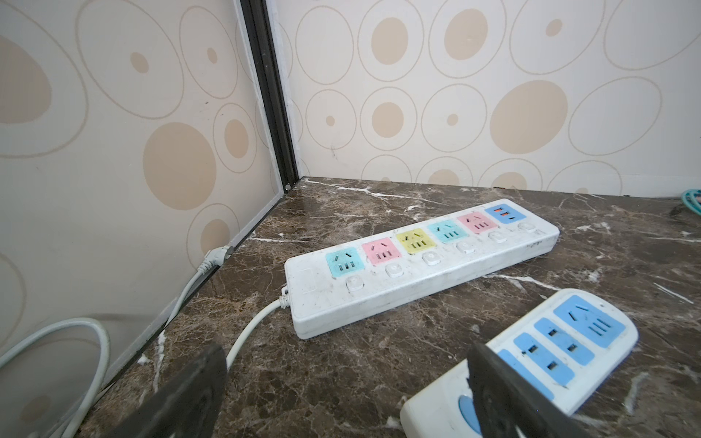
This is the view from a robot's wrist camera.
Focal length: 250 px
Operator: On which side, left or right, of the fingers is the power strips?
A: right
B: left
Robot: A
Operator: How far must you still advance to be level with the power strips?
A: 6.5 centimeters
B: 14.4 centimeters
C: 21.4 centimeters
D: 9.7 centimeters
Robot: B
